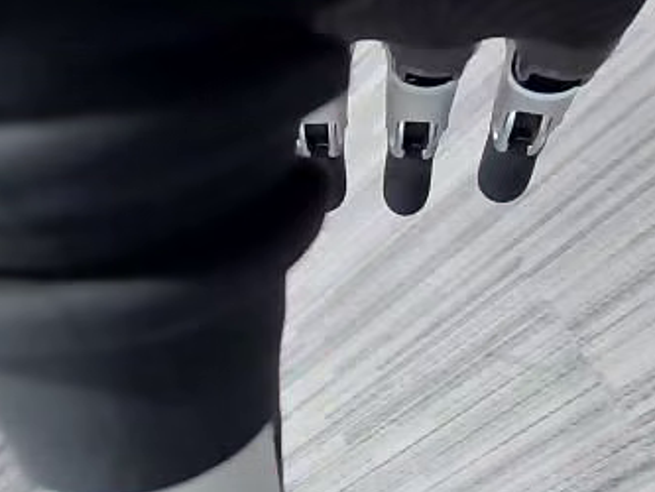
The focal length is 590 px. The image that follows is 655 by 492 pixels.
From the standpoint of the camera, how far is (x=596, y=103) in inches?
28.59

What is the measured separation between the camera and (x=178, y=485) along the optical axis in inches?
2.53

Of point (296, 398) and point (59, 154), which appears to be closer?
point (59, 154)

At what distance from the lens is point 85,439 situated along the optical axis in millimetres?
59

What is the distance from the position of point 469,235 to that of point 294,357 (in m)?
0.317

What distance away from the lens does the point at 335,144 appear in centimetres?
17.5

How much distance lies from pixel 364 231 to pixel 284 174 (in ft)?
2.685

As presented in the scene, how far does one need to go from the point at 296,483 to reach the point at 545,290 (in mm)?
418

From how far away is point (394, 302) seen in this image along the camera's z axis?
79.9 cm

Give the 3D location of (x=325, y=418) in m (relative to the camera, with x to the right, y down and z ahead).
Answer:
(-0.003, 0.237, 0.803)

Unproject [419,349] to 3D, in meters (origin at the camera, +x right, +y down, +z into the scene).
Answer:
(0.117, 0.131, 0.747)

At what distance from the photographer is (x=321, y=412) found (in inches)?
31.96

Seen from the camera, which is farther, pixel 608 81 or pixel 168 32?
pixel 608 81

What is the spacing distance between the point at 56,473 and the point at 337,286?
81.5cm

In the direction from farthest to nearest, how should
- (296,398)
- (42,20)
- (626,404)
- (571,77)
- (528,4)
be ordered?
1. (296,398)
2. (626,404)
3. (571,77)
4. (528,4)
5. (42,20)

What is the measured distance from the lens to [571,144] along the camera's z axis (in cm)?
72.5

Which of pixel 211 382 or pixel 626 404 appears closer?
pixel 211 382

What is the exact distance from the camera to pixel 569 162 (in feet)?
2.358

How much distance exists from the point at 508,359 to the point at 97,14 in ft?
2.227

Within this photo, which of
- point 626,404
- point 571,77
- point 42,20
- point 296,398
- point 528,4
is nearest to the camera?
point 42,20

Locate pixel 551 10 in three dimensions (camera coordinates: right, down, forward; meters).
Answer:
(0.029, -0.030, 0.078)

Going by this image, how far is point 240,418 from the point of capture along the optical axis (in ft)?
0.222

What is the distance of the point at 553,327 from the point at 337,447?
0.317 metres
